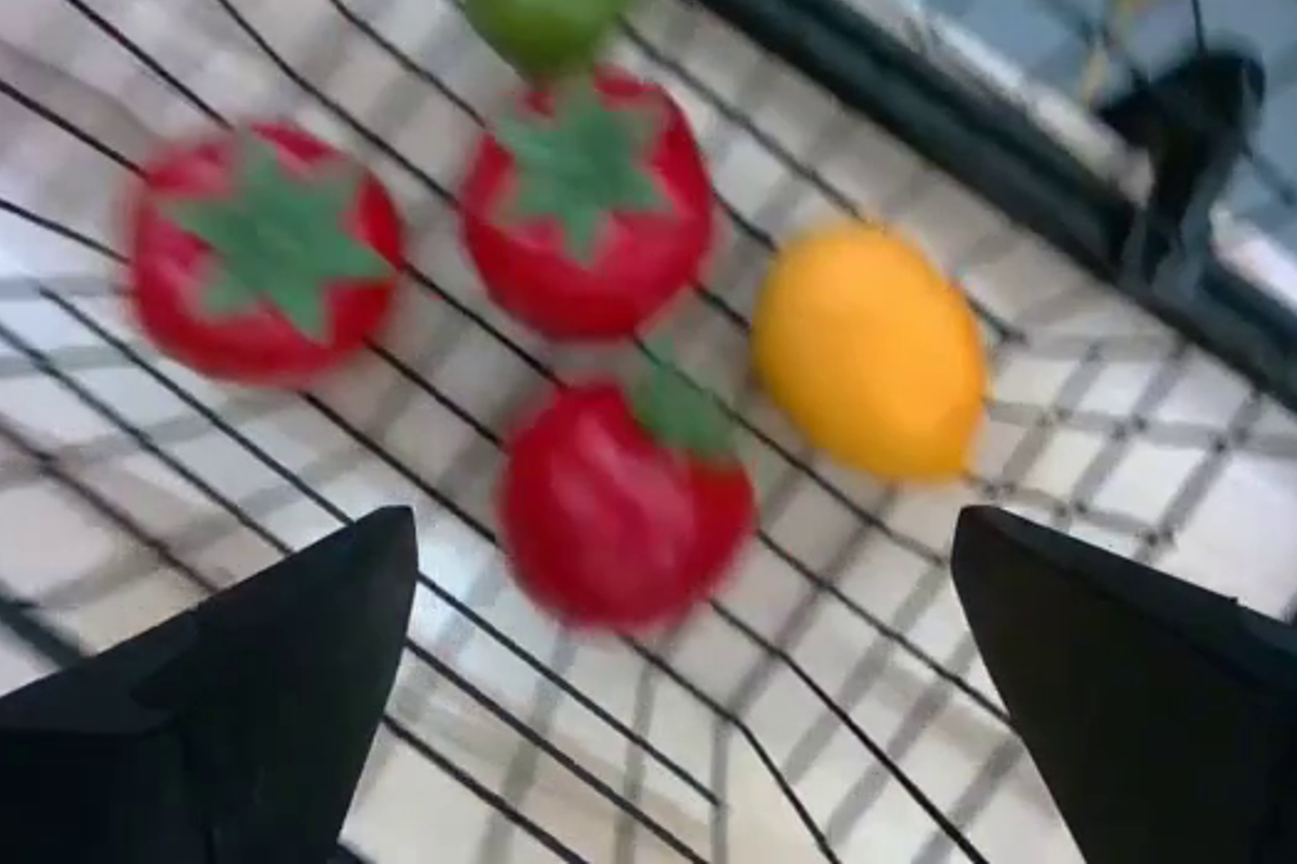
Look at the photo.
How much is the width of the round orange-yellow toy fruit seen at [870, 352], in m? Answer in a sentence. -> The width across the round orange-yellow toy fruit seen at [870, 352] works out to 0.06 meters.
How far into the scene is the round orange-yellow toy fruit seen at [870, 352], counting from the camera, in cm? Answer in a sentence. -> The round orange-yellow toy fruit seen at [870, 352] sits 20 centimeters from the camera.
